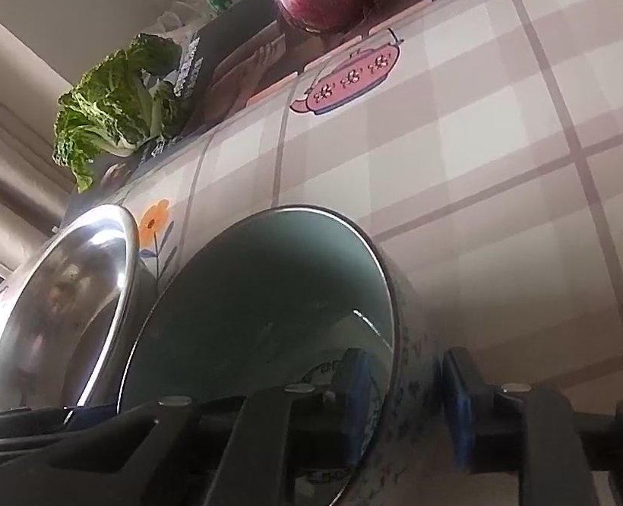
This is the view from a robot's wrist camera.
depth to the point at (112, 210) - 12 in
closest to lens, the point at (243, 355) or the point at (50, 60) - the point at (243, 355)
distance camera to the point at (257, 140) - 13 in
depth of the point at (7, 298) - 20 in
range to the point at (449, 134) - 9 in
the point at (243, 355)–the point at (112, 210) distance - 6 in
